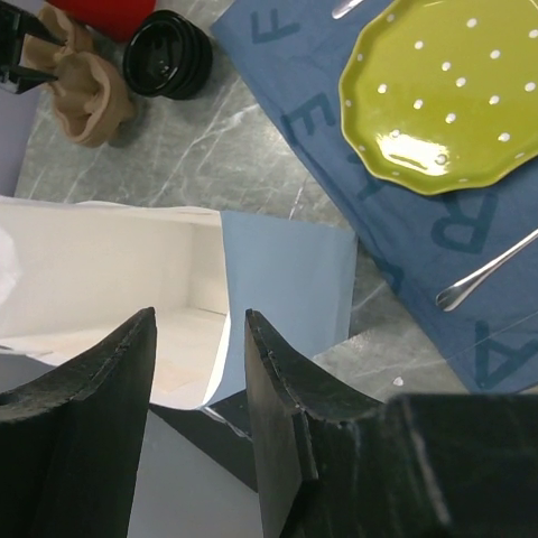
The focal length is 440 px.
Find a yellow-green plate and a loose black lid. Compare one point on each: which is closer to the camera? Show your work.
Yellow-green plate: pixel (457, 90), depth: about 39.1 cm
Loose black lid: pixel (168, 53), depth: about 50.8 cm
Comparison: 39.1 < 50.8
Answer: yellow-green plate
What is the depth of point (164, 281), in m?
0.510
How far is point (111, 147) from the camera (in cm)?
64.3
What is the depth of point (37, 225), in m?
0.355
